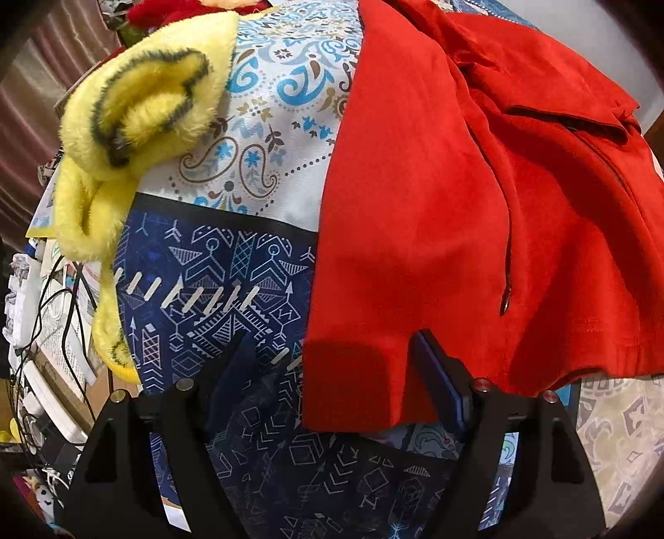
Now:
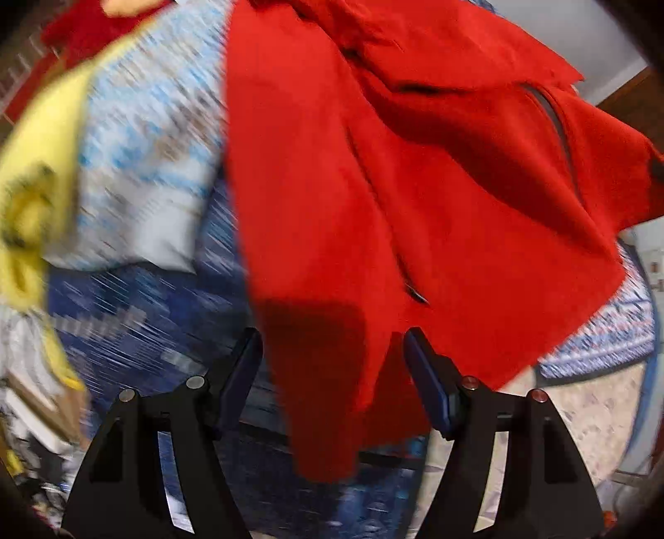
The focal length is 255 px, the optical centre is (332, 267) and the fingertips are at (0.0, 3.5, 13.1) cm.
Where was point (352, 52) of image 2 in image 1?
[465, 70]
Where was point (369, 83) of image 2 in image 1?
[483, 101]
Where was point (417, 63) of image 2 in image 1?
[519, 87]
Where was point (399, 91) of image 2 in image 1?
[508, 111]
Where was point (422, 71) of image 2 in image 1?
[525, 96]
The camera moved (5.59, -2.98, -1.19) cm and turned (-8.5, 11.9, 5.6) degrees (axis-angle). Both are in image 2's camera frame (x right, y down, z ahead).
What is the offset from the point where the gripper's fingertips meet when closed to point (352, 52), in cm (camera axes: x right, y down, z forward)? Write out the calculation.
In image 1: (465, 70)
Lens distortion: too large to triangulate
Depth by eye ~ 16.9 cm
Right of the camera ~ 1.9 cm
Down from the camera ~ -19.4 cm
From the fingertips = (right, down, depth) - fingertips = (1.9, -19.4, 16.9) - (0.0, 3.5, 13.1) = (1.9, -22.9, 3.8) cm
Between the fingers? no
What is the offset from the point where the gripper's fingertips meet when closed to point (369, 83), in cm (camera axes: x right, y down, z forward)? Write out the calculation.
In image 1: (483, 101)
Lens distortion: too large to triangulate
Depth by eye ~ 16.9 cm
Right of the camera ~ 3.1 cm
Down from the camera ~ -15.2 cm
From the fingertips = (right, down, depth) - fingertips = (3.1, -15.2, 16.9) - (0.0, 3.5, 13.1) = (3.1, -18.7, 3.8) cm
Between the fingers? no
